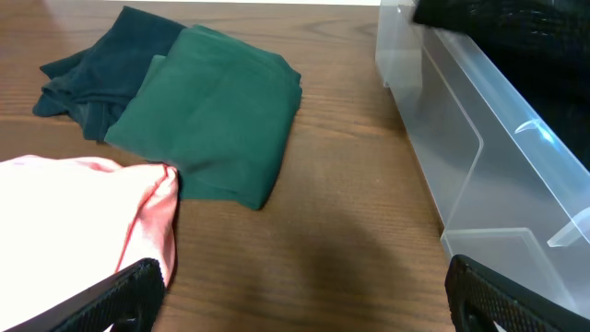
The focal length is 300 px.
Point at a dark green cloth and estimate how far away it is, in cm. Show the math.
Pixel: (206, 120)
Edge pixels: (139, 91), (284, 147)
Size in the image = sqrt((284 - 139)**2 + (147 - 91)**2) = 155 px
True size ~ 12.4 cm
Distance from the camera = focal length * true size / size in the image = 300 * 12.4 / 155 = 24.0 cm
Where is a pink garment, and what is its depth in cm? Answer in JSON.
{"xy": [87, 207], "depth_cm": 20.1}
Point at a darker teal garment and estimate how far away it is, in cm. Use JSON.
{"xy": [90, 88], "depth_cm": 32.1}
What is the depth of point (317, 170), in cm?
28.3
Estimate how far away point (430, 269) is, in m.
0.220
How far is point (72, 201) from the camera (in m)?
0.204
